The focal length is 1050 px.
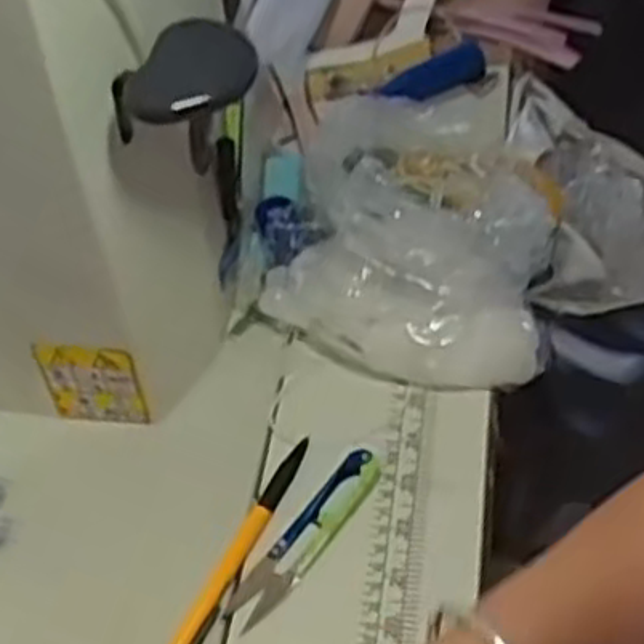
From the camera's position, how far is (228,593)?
0.483 m

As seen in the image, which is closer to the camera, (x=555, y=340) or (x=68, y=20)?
(x=68, y=20)

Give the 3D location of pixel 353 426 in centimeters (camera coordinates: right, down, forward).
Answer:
(1.6, 5.4, 53.8)

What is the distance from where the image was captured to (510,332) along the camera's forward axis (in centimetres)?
54.1

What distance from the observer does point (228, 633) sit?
1.559 ft

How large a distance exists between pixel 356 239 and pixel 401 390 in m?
0.083

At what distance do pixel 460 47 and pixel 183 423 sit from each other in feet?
1.116

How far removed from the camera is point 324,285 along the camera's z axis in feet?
1.847

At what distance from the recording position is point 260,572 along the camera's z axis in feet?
1.610

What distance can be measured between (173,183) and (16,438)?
0.162m

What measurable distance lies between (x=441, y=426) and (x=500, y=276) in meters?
0.082

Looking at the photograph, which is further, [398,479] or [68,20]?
[398,479]

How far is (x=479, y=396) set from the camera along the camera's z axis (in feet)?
1.765

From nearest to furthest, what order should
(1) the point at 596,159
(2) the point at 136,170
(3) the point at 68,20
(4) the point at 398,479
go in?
(3) the point at 68,20 < (2) the point at 136,170 < (4) the point at 398,479 < (1) the point at 596,159

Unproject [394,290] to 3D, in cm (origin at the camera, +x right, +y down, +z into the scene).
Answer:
(3.7, -1.6, 53.7)

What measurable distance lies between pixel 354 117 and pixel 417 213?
117 mm

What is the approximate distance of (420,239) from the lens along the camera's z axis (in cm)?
51.1

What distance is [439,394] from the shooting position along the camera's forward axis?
539 mm

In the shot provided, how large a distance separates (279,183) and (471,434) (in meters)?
0.220

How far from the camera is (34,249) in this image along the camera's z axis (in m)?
0.469

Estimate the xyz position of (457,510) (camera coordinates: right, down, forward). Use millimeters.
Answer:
(65, 91, 502)

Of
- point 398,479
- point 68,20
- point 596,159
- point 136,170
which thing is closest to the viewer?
point 68,20

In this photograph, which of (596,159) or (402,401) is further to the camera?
(596,159)
